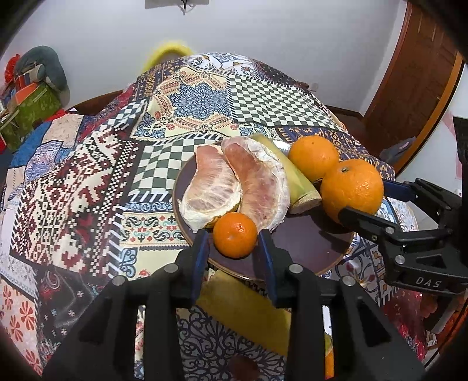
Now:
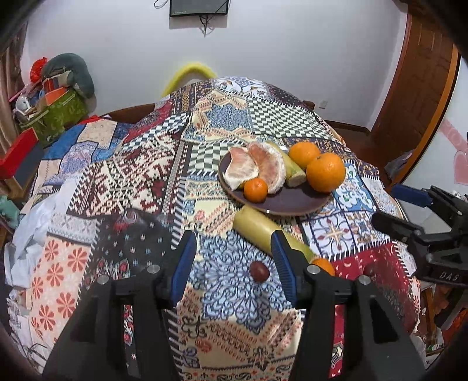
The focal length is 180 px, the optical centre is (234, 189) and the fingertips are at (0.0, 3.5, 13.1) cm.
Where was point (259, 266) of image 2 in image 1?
[244, 363]
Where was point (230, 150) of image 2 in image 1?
[197, 153]
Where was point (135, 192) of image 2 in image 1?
[58, 236]
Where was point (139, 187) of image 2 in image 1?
[62, 227]
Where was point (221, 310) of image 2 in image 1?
out of view
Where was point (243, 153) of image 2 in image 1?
[216, 157]
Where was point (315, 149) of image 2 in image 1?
[333, 151]
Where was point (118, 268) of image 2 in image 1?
[58, 350]
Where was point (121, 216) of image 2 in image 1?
[45, 276]
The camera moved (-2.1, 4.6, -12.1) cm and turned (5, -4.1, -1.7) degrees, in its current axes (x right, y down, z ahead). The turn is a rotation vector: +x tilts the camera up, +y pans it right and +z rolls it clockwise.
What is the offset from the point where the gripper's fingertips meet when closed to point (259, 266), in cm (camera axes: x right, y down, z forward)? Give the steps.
Match in image 1: (244, 363)
Lens distortion: too large to triangulate
Depth: about 18.8 cm
Right of the camera: about 2.8 cm
Down from the camera: about 8.7 cm
From the fingertips = (right, down, depth) - fingertips = (2.8, 8.7, 18.8) - (0.0, 3.5, 13.1) = (2.8, 5.2, 5.7) cm
Would the fingertips close on that exact spot? no
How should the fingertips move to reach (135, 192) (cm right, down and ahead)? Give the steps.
Match in image 1: (58, 236)
Lens distortion: too large to triangulate
Depth: about 23.5 cm
Right of the camera: about -14.5 cm
Down from the camera: about 0.5 cm
From the fingertips = (right, down, depth) - fingertips = (-14.5, 0.5, 23.5) - (0.0, 3.5, 13.1) = (-14.5, -3.0, 10.4) cm
Would the fingertips close on that exact spot? no
